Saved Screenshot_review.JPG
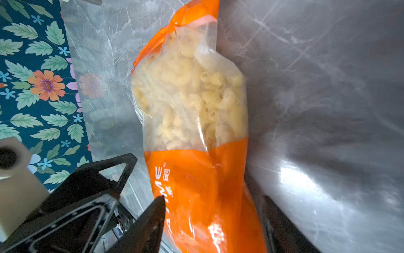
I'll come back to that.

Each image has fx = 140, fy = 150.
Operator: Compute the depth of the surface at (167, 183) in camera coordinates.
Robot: 139 mm
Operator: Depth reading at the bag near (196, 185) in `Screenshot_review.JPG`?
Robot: 120 mm
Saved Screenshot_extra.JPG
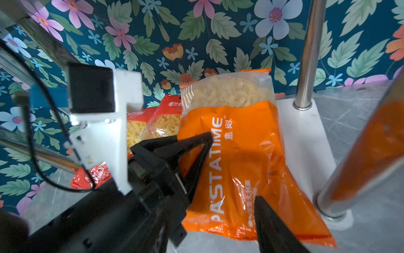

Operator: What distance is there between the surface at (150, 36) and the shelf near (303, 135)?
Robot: 400 mm
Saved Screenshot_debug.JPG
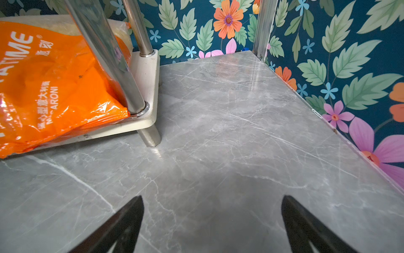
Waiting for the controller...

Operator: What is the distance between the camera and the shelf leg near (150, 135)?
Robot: 203 mm
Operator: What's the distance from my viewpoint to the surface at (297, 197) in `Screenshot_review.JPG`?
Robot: 121 mm
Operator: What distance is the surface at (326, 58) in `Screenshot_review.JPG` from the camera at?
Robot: 96 mm
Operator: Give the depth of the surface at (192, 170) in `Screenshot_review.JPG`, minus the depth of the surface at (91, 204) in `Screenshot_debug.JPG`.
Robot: -46 mm
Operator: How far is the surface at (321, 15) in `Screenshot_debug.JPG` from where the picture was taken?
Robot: 272 mm
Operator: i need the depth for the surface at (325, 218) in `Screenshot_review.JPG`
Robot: 111 mm
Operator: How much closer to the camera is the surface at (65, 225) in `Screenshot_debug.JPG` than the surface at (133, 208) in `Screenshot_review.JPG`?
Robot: 217 mm
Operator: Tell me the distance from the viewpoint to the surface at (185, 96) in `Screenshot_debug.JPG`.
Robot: 295 mm
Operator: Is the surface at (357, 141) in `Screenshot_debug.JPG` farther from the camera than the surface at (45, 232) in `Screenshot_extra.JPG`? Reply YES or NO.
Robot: YES
